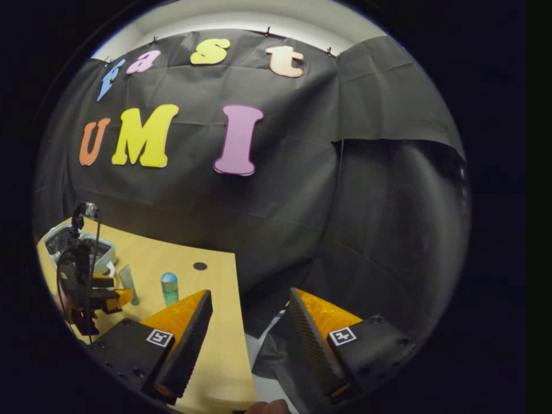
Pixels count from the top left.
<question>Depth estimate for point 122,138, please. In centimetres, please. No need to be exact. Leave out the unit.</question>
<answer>60</answer>
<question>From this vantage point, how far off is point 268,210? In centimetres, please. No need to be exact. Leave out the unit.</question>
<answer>80</answer>
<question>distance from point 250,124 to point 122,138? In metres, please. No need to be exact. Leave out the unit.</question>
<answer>0.60</answer>
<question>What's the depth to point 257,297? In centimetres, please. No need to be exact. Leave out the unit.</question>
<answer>89</answer>
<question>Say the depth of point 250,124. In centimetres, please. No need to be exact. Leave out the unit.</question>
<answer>71</answer>
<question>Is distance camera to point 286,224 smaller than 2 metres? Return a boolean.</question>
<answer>true</answer>
